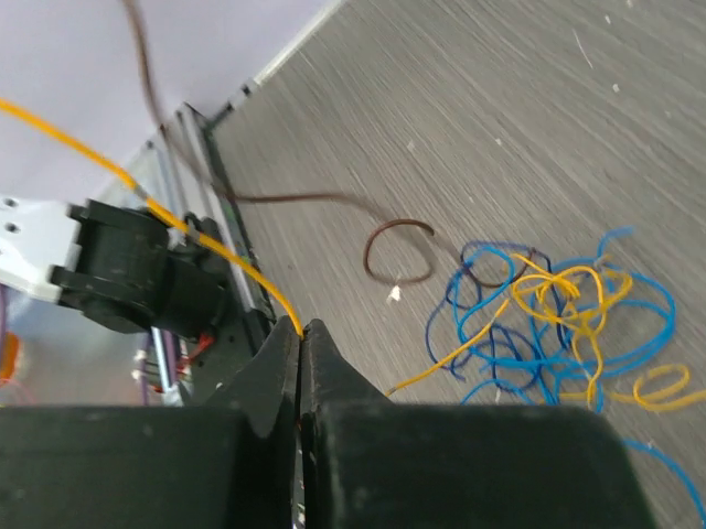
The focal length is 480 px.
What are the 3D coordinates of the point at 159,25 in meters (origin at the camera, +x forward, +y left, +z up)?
(0.530, 0.223, 0.275)

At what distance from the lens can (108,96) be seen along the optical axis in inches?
22.22

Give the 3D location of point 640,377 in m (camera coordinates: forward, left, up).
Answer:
(0.252, -0.144, -0.057)

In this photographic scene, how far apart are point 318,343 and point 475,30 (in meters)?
0.36

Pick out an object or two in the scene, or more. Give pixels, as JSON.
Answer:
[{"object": "yellow cable", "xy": [68, 138]}]

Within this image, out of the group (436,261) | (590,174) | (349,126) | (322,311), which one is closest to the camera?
(590,174)

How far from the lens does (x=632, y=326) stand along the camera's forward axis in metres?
0.26

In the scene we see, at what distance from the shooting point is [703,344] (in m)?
0.24

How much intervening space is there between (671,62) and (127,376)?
0.52 metres

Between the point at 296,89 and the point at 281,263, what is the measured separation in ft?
0.65

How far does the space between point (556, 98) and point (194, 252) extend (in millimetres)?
340

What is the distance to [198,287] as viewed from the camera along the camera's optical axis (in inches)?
15.35

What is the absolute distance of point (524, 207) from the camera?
31.7 centimetres

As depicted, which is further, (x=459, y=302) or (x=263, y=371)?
(x=459, y=302)

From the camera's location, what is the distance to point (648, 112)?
0.977 feet

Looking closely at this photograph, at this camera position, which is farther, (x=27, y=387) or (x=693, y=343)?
(x=27, y=387)

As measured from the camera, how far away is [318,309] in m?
0.38

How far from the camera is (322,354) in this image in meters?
0.11
